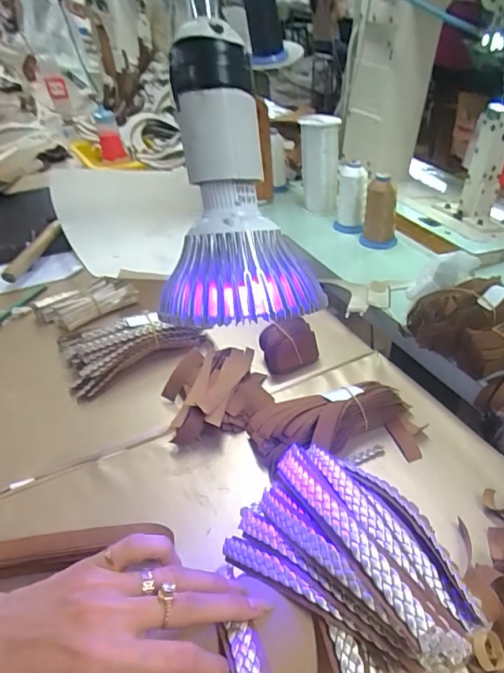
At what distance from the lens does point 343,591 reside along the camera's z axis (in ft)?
0.720

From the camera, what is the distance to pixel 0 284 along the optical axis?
87.2 centimetres

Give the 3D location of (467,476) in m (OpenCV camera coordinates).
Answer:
(0.230, 0.149, 0.422)

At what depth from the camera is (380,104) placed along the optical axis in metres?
1.073

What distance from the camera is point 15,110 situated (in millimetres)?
1827

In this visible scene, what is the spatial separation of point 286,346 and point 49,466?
0.311 meters

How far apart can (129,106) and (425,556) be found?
1569mm

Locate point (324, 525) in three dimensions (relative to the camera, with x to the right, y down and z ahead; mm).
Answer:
(43, 113, 242)

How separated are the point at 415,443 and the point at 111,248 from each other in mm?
713

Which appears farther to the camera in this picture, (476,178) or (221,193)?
(476,178)

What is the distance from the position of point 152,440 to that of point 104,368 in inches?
5.66

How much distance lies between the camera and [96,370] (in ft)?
2.072

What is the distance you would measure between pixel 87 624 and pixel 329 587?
4.90 inches

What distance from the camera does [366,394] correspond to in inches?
19.53

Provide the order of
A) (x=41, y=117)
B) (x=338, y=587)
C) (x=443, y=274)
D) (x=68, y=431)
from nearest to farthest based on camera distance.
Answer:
(x=338, y=587), (x=68, y=431), (x=443, y=274), (x=41, y=117)

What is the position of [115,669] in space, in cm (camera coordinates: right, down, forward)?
(-6.2, 15.2, 18.6)

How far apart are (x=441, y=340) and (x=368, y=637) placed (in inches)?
16.20

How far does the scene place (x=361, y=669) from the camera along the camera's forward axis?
0.683 ft

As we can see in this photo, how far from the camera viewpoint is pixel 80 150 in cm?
136.3

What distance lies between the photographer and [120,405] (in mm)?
602

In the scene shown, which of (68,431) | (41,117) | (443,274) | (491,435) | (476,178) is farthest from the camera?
(41,117)

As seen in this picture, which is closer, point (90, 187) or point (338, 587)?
point (338, 587)

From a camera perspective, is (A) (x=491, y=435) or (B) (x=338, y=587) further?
(A) (x=491, y=435)
